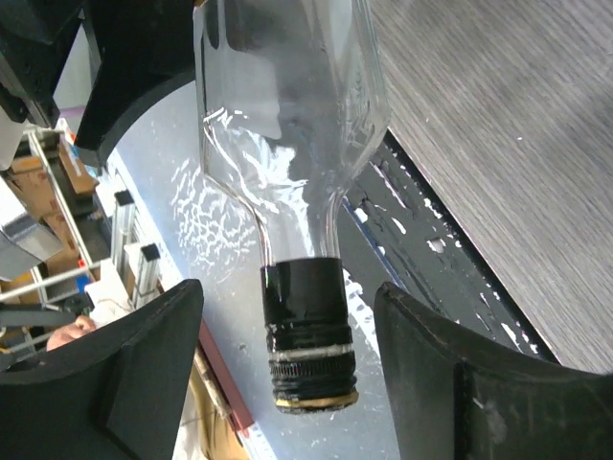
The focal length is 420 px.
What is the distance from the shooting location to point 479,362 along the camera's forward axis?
0.073m

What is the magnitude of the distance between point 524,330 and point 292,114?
0.620 feet

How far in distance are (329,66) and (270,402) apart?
0.490 meters

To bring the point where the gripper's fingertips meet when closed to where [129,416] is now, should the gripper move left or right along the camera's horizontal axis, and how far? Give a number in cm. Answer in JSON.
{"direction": "left", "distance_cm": 2.7}

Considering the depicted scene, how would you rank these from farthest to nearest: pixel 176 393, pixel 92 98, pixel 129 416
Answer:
pixel 92 98 > pixel 176 393 > pixel 129 416

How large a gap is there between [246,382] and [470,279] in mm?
413

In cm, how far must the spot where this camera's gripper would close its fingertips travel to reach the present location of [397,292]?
4.2

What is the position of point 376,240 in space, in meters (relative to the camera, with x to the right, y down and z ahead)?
(0.050, 0.007, 0.301)

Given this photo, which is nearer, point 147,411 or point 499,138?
point 147,411

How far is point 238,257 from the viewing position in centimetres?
47.4

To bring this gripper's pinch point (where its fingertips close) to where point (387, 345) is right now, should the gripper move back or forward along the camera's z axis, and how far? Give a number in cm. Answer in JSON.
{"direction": "back", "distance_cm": 2.8}

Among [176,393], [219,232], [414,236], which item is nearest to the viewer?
[176,393]

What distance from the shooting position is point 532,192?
0.684 ft

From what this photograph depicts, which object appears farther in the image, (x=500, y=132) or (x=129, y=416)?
(x=500, y=132)

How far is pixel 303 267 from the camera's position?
12.5 centimetres

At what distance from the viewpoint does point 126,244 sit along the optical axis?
2.639 ft

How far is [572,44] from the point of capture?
0.582 ft

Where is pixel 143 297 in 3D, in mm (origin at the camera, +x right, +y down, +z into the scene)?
(-334, 138, 832)

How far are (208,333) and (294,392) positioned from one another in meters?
0.539

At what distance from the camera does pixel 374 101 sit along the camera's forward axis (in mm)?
138

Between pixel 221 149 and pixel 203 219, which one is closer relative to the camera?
pixel 221 149

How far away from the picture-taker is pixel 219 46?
0.132 m

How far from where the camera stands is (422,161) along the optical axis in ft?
0.824

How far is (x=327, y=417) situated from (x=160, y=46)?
38.5 centimetres

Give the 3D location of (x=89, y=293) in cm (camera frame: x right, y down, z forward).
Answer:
(-48.4, 14.2, 90.3)

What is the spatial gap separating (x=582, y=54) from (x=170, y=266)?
2.030 feet

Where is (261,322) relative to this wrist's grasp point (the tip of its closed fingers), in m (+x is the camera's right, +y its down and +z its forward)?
(-0.046, 0.088, 0.333)
